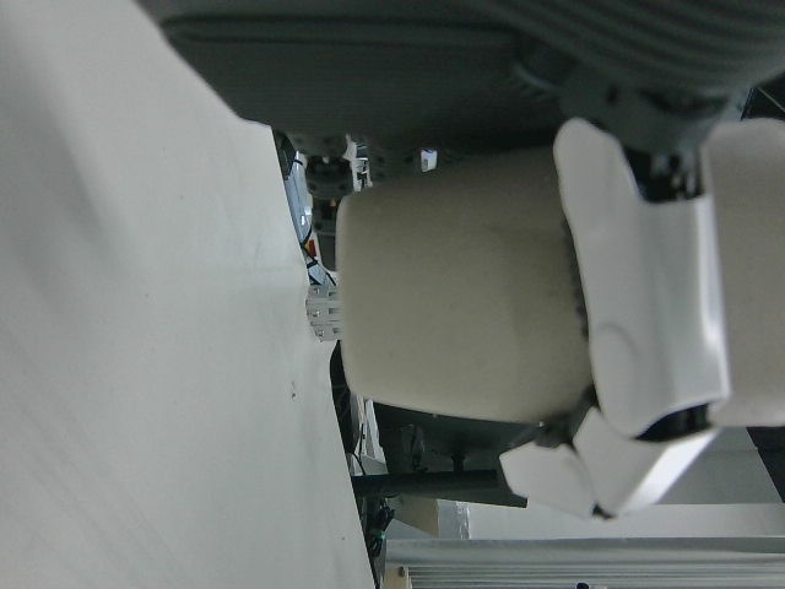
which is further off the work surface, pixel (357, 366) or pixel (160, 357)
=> pixel (357, 366)
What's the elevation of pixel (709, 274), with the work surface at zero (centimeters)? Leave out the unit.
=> 19.5
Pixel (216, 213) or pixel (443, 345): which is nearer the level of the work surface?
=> pixel (216, 213)
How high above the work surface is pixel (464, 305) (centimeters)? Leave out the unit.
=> 16.4
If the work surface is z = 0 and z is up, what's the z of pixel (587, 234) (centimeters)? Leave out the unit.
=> 18.1
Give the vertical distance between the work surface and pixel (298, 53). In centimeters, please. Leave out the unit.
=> 14.2
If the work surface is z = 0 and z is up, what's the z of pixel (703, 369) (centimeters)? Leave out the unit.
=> 19.5
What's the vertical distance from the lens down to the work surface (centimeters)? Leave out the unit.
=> 16.1
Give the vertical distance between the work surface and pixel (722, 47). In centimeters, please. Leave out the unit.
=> 18.9
